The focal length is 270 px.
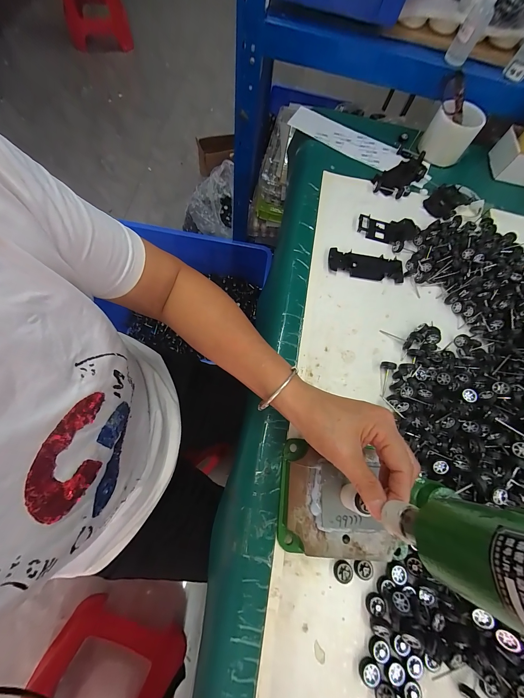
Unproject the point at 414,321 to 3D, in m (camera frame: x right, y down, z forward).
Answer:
(0.237, -0.043, 0.418)

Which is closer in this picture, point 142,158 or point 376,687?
point 376,687

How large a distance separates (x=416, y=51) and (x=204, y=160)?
0.99 m

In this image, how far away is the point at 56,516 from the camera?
7.79 inches

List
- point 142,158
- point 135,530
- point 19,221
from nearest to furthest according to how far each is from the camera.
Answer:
point 19,221, point 135,530, point 142,158

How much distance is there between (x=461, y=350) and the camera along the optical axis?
0.41 m

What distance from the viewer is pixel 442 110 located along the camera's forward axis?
0.51 meters

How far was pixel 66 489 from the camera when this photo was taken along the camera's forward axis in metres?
0.21

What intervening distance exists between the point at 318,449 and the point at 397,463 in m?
0.06

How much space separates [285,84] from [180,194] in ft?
2.53

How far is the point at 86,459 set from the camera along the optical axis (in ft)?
0.74

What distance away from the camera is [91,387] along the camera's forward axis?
0.23 meters

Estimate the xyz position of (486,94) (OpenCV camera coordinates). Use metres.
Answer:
(0.432, -0.490, 0.518)

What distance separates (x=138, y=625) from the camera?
0.80 m

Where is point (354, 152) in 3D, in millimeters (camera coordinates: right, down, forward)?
(187, -398, 544)

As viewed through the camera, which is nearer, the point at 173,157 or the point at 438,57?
the point at 438,57

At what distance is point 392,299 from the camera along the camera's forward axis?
1.407 feet

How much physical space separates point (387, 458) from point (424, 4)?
2.563 feet

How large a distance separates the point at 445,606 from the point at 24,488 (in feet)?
1.35

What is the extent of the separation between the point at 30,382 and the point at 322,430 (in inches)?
8.69

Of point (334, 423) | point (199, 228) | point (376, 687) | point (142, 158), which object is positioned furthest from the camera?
point (142, 158)

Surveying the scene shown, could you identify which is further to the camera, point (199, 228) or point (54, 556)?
point (199, 228)

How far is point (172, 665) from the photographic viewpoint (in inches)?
28.34
